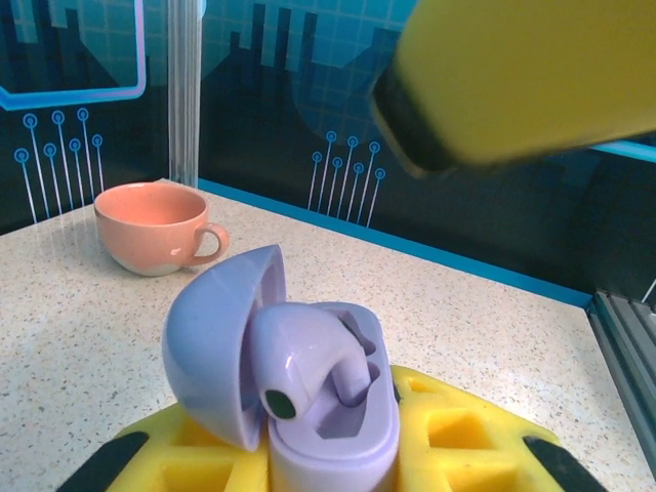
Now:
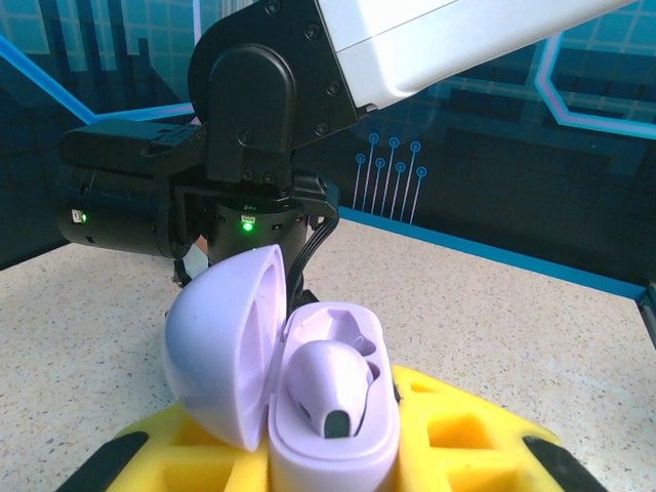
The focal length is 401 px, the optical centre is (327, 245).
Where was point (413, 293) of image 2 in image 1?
[371, 303]
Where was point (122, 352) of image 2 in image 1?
[34, 379]
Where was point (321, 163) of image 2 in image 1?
[275, 160]
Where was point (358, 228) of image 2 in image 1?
[313, 230]
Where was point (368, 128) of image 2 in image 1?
[326, 125]
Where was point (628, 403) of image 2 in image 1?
[584, 419]
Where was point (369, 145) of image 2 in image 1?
[326, 143]
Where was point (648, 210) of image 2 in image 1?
[597, 221]
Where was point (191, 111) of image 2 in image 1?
[132, 96]
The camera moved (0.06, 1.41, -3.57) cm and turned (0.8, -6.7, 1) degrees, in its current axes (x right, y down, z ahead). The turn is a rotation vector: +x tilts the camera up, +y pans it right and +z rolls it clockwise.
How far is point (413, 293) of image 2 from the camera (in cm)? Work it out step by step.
In image 1: (371, 303)
Lens distortion: small
Corrected for the turn = (371, 303) rotated by (-0.8, 6.7, -1) degrees = (421, 309)
Parallax in y = 309 - 293 = 16 px
Pixels from centre = 309 - 245 = 64 px
Depth = (focal length × move down - pixels from centre × move ahead) / parallax = (401 × 1.41 - 64 × (-3.57)) / 16 = (565.41 - (-228.48)) / 16 = 793.89 / 16 = 49.6 cm
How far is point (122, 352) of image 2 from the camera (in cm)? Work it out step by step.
In image 1: (34, 379)
Lens distortion: small
Corrected for the turn = (34, 379) rotated by (-0.8, 6.7, -1) degrees = (102, 380)
Parallax in y = 380 - 352 = 28 px
Pixels from centre = 380 - 245 = 135 px
Depth = (focal length × move down - pixels from centre × move ahead) / parallax = (401 × 1.41 - 135 × (-3.57)) / 28 = (565.41 - (-481.95)) / 28 = 1047.36 / 28 = 37.4 cm
